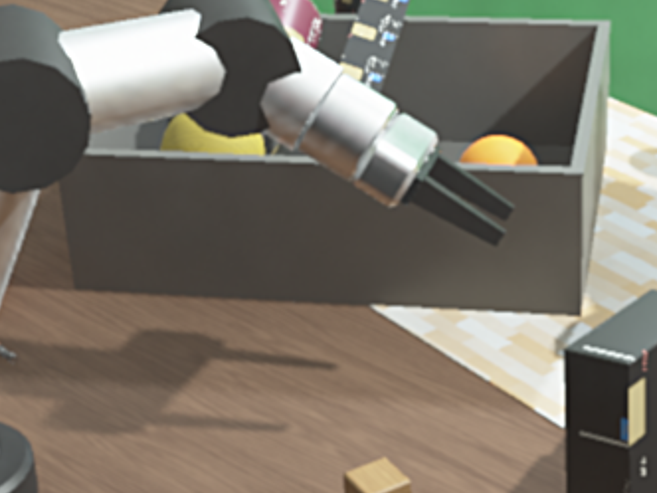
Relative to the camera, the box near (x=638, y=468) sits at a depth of 90 cm.
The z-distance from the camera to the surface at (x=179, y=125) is 134 cm.
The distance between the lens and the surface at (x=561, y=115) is 152 cm.
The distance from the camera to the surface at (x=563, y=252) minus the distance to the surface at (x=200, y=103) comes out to 17 cm.
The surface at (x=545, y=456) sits 113 cm from the camera.
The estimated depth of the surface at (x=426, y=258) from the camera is 128 cm.
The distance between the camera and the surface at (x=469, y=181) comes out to 115 cm.
